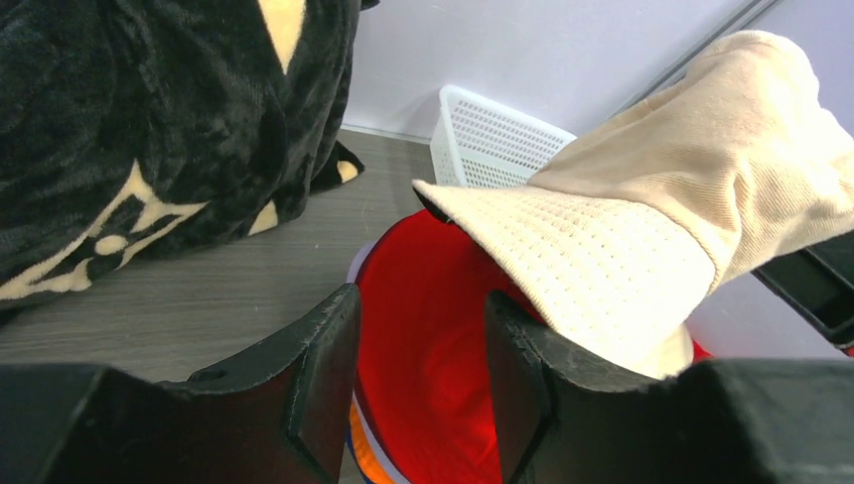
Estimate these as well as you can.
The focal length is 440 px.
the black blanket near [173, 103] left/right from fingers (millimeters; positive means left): +165
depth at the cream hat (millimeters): 143
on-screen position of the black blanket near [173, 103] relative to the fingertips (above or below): above
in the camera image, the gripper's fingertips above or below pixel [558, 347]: above
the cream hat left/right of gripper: right
